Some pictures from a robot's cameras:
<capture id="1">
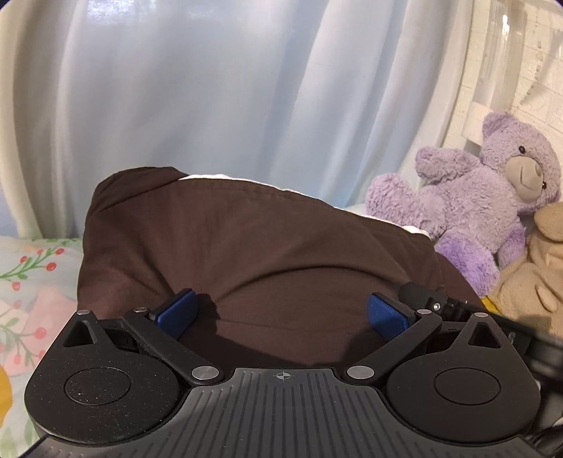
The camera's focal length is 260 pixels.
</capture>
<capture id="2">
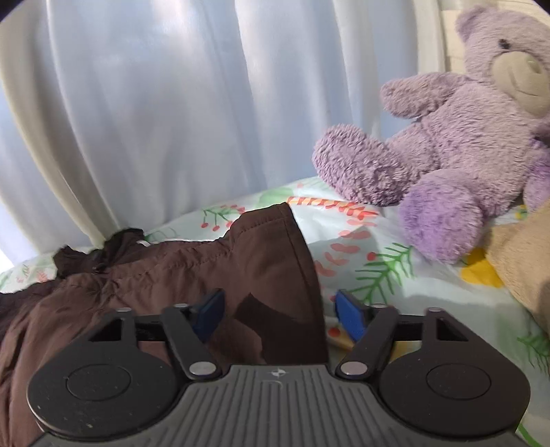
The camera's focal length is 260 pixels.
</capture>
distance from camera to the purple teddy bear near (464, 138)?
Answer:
About 24.2 centimetres.
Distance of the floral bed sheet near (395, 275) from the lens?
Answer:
I'd say 21.7 centimetres.
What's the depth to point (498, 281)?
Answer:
Roughly 18.2 centimetres.
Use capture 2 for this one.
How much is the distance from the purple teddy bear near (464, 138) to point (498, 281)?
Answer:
About 17.9 centimetres apart.
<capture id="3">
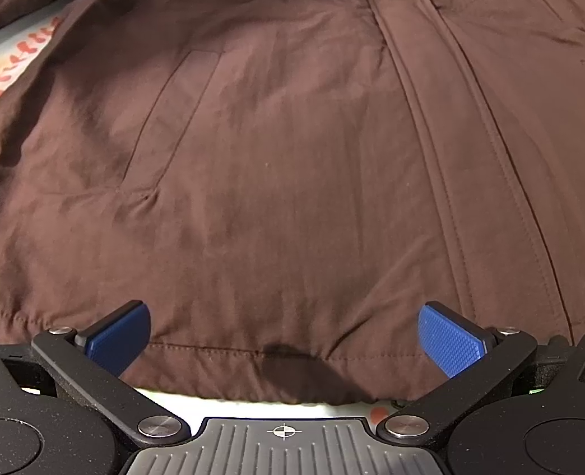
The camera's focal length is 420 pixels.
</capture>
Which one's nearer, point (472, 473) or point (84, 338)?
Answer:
That would be point (472, 473).
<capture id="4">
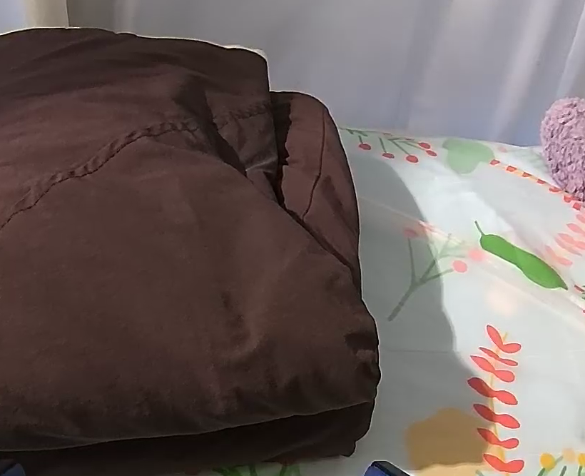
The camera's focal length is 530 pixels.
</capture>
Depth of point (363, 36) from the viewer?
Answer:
Roughly 59.1 centimetres from the viewpoint.
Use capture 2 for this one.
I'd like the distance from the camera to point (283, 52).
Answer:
Its depth is about 32.9 centimetres.
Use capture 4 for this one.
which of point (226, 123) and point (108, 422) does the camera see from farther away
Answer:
That's point (226, 123).
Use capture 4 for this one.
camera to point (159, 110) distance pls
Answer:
I'd estimate 28.1 centimetres.
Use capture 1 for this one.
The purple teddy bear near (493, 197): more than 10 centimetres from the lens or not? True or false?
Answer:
True
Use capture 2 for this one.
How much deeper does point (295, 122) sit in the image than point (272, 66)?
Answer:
Roughly 7.3 centimetres farther from the camera.
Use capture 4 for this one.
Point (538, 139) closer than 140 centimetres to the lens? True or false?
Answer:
True
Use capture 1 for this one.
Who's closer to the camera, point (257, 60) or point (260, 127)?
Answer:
It's point (257, 60).
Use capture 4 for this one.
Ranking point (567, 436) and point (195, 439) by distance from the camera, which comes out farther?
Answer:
Point (567, 436) is the farther one.
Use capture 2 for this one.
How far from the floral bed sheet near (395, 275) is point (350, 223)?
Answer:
The distance is about 8.7 centimetres.
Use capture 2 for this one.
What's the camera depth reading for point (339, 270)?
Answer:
24.0 centimetres or so.
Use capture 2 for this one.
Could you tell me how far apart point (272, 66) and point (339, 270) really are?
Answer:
Around 33.1 centimetres, point to point.
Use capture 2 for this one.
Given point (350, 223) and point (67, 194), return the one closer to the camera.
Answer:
Closer: point (350, 223)
